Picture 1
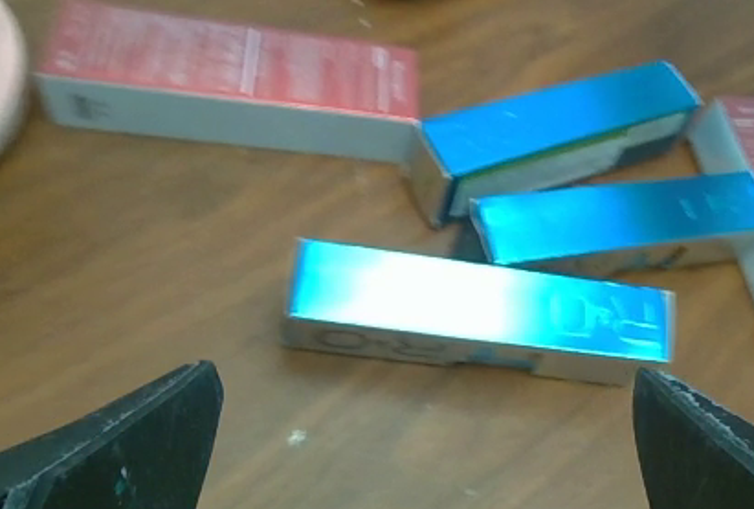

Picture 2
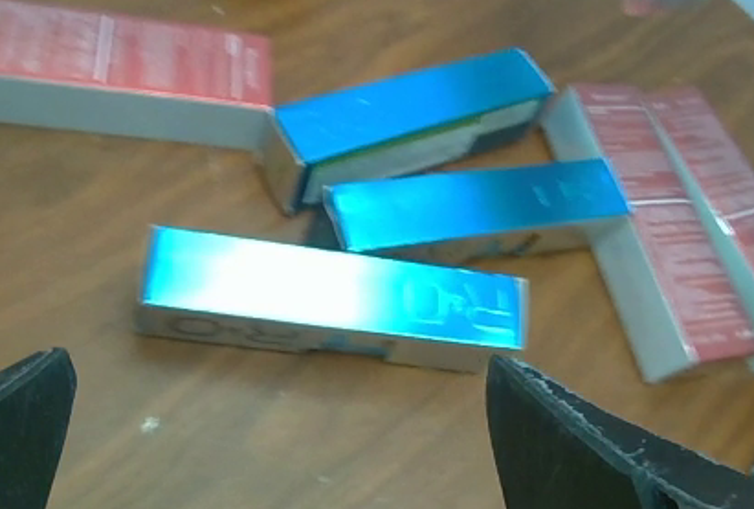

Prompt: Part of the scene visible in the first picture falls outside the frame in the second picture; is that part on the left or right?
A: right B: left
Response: B

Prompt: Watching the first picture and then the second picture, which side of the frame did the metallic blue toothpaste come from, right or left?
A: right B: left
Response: A

